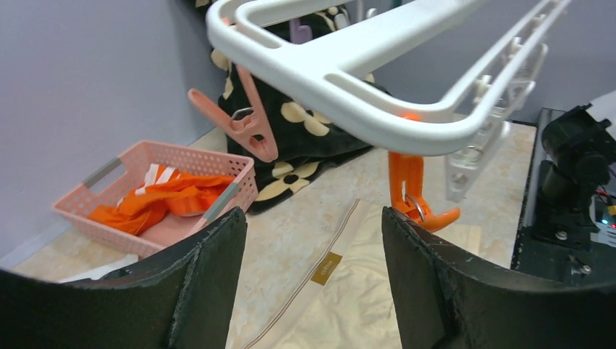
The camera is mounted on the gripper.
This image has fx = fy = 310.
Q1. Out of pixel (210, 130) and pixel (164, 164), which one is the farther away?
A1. Pixel (210, 130) is further.

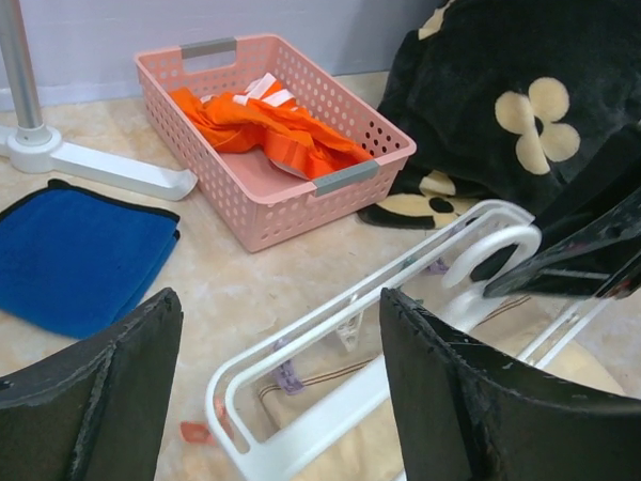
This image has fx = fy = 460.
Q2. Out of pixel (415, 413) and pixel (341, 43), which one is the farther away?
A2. Pixel (341, 43) is further.

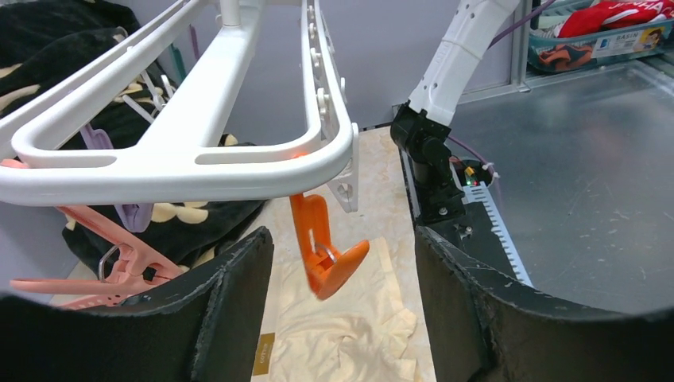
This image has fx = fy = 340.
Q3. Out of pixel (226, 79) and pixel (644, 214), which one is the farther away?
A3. Pixel (644, 214) is further.

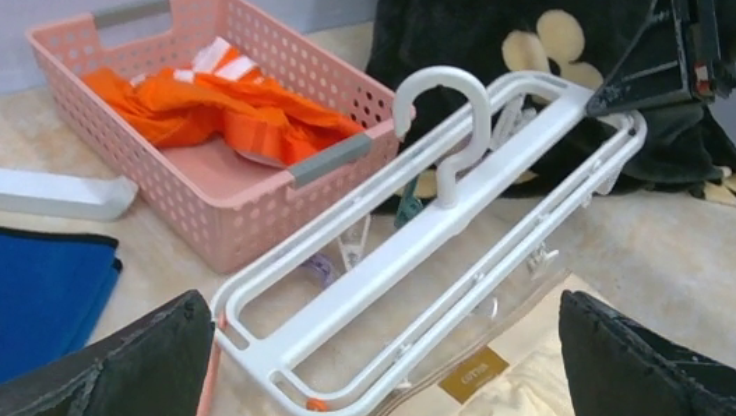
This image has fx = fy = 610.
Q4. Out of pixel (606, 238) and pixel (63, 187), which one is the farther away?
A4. Pixel (606, 238) is further.

